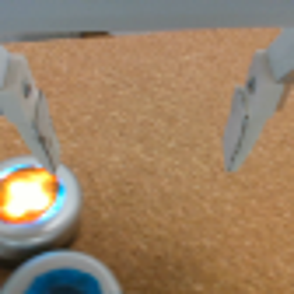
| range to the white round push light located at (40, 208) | 0.222 metres |
